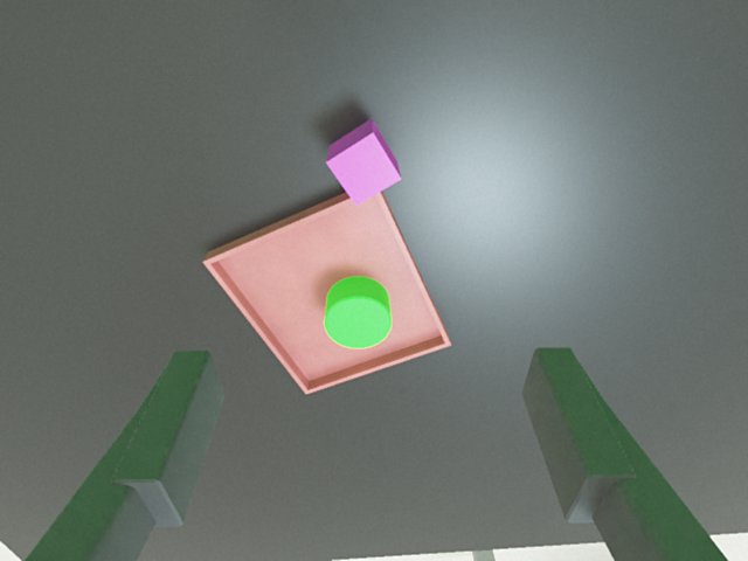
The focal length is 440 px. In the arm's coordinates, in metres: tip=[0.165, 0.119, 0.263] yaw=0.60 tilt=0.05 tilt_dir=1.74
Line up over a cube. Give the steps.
Cube: pixel (364, 163)
Spot straight below the gripper: (365, 170)
Gap right in the picture ~ 0.000 m
Gap up in the picture ~ 0.005 m
Picture right, in the arm's axes = (cos(yaw), sin(yaw)) = (cos(0.60), sin(0.60)) = (0.825, 0.565)
Picture up, in the arm's axes = (-sin(yaw), cos(yaw)) = (-0.565, 0.825)
Move = gap right * picture right + gap up * picture up = 0.000 * (0.825, 0.565) + 0.005 * (-0.565, 0.825) = (-0.003, 0.004) m
New position = tip + move = (0.165, 0.119) + (-0.003, 0.004) = (0.162, 0.123) m
Length of the move = sqrt((-0.003)**2 + 0.004**2) = 0.005 m
Lined up before moving (within 0.02 m)? 0.005 < 0.02, so yes
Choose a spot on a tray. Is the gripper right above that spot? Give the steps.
Tray: pixel (303, 276)
Spot straight below the gripper: (365, 170)
Gap right in the picture ~ -0.049 m
Gap up in the picture ~ -0.093 m
Picture right, in the arm's axes = (cos(yaw), sin(yaw)) = (cos(0.60), sin(0.60)) = (0.825, 0.565)
Picture up, in the arm's axes = (-sin(yaw), cos(yaw)) = (-0.565, 0.825)
Move = gap right * picture right + gap up * picture up = -0.049 * (0.825, 0.565) + (-0.093) * (-0.565, 0.825) = (0.012, -0.104) m
New position = tip + move = (0.165, 0.119) + (0.012, -0.104) = (0.177, 0.015) m
Length of the move = sqrt(0.012**2 + (-0.104)**2) = 0.105 m
Lined up (within 0.02 m)? 0.105 >= 0.02, so no
